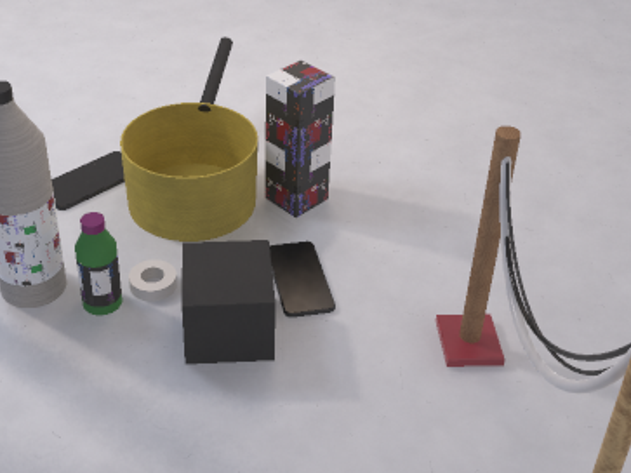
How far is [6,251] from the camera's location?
118.6 cm

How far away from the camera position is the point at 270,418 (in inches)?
44.25

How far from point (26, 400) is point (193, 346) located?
0.677 ft

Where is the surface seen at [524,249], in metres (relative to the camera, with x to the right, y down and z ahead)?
(0.300, 0.018, 1.384)

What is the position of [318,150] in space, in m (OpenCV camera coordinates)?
(0.005, -0.125, 1.378)

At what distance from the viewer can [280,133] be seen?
135.2 cm

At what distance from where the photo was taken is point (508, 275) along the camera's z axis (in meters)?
1.034

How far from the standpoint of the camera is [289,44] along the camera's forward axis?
184.6 centimetres

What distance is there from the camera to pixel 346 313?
4.151 ft

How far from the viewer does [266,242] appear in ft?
3.995

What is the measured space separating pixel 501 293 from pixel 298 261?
0.921 ft

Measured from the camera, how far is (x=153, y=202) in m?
1.331

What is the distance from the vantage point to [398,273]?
1.332 m

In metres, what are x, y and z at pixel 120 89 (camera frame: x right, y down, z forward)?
(-0.351, -0.265, 1.689)
